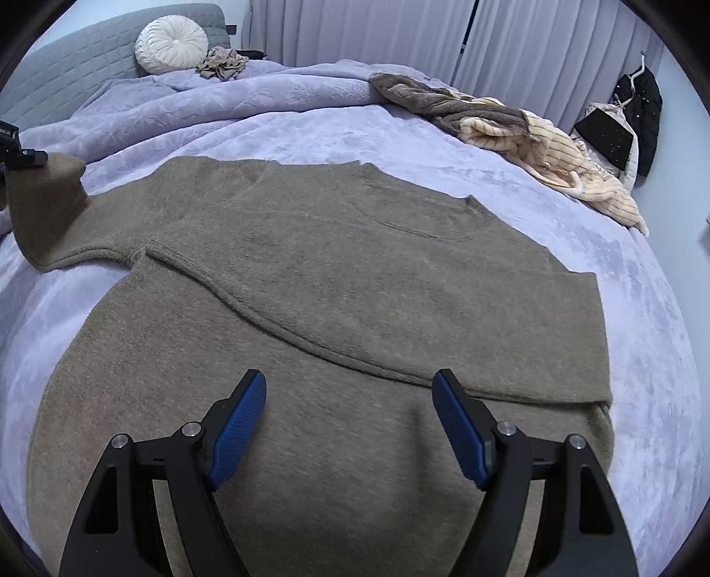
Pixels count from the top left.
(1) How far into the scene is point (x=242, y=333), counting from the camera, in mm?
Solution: 154
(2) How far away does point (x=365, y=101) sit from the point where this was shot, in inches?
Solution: 19.9
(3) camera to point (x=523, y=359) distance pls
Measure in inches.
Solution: 6.2
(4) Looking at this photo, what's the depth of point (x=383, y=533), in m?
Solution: 0.096
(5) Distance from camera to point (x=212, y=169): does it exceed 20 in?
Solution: nope
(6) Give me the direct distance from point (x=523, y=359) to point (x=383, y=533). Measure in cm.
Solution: 14.1
